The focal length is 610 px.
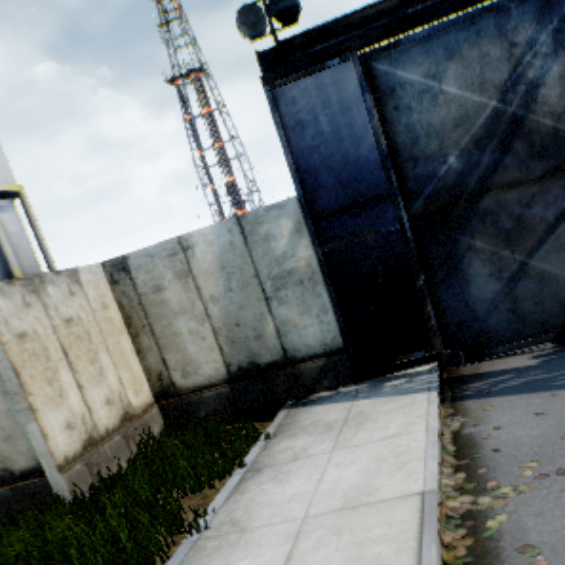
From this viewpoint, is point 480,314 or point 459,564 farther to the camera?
point 480,314

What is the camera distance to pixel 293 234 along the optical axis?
1133cm

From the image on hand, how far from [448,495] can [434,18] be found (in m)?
7.71

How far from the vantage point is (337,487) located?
6.85m

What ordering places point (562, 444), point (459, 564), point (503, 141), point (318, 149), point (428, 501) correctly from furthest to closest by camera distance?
1. point (318, 149)
2. point (503, 141)
3. point (562, 444)
4. point (428, 501)
5. point (459, 564)

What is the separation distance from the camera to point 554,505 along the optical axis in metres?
5.26

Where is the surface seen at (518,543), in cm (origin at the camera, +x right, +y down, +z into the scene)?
(205, 226, 487)

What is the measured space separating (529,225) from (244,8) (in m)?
6.17

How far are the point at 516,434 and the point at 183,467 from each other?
502 cm

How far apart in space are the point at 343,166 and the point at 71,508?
7.02 metres

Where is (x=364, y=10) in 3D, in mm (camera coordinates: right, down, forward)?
(1436, -4482, 10867)

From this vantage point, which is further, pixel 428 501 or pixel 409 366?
pixel 409 366

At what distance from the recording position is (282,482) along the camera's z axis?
762 cm

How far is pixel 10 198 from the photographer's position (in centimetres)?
3141

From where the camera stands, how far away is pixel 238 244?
11613 mm

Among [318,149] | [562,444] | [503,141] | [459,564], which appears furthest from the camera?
[318,149]

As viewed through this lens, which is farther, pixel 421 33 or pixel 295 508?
pixel 421 33

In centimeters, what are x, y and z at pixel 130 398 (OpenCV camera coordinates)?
(-285, 226, 1171)

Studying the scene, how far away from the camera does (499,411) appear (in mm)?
8031

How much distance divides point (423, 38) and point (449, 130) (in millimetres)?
1509

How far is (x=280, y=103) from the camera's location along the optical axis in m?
11.1

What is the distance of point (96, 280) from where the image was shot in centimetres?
1201

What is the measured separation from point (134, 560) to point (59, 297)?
560cm
